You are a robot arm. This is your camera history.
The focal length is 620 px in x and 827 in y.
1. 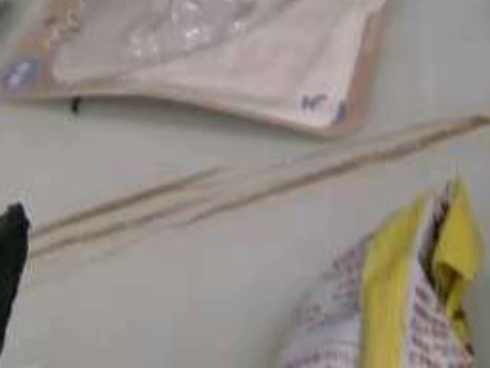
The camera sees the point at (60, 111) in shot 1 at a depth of 11.2 inches.
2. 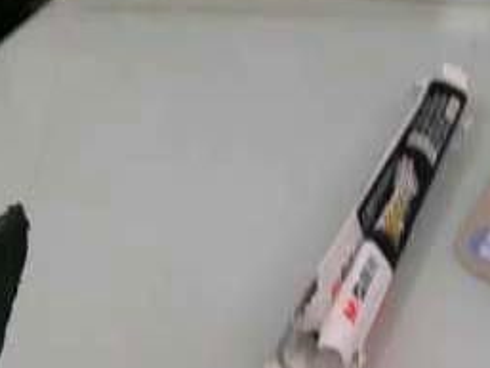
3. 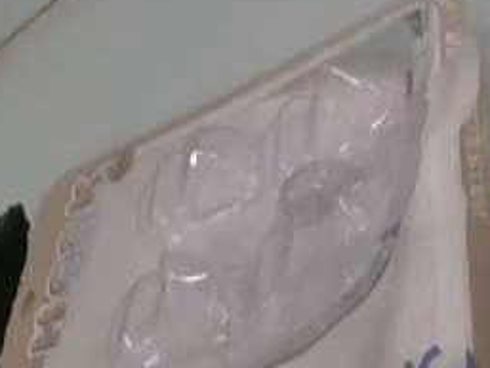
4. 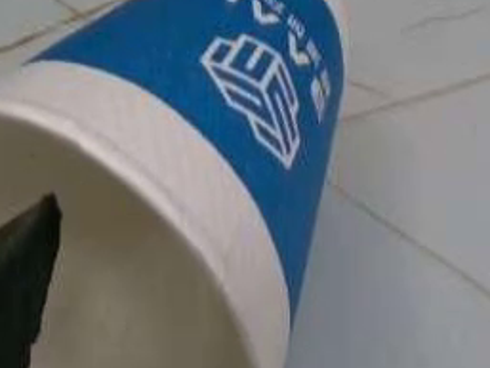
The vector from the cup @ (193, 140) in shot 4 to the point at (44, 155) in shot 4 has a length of 1.3 inches.
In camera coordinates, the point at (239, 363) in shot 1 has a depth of 7.5 inches.
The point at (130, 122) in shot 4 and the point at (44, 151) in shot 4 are 0.9 inches apart.
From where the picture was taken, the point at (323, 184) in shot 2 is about 13.9 inches away.
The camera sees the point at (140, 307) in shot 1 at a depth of 8.2 inches.
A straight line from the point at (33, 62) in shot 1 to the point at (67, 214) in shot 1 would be 3.8 inches long.
